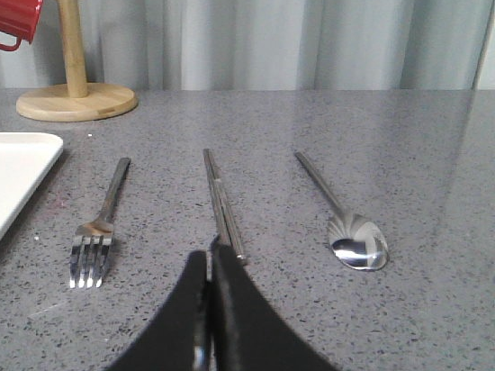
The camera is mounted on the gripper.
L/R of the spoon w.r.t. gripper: right
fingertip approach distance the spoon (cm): 15.9
